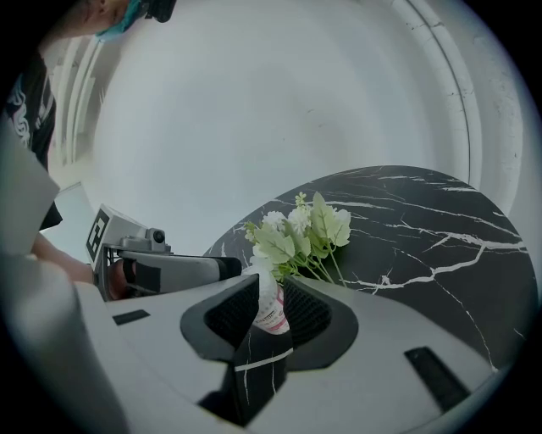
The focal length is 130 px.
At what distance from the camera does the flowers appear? Approx. 18.9 centimeters
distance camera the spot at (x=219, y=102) Approx. 46.1 centimeters
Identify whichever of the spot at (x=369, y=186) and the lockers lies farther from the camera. Not found
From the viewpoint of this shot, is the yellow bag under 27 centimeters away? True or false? Not visible
